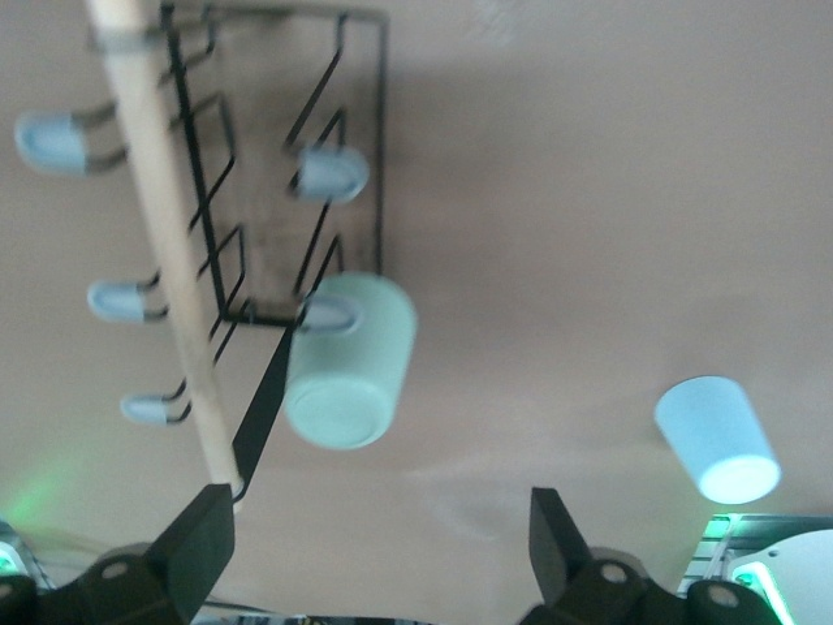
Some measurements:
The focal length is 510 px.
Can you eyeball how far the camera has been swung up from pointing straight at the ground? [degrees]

34°

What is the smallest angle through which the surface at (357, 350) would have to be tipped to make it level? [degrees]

78°

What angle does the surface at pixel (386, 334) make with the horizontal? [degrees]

82°

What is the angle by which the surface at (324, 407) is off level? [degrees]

5°

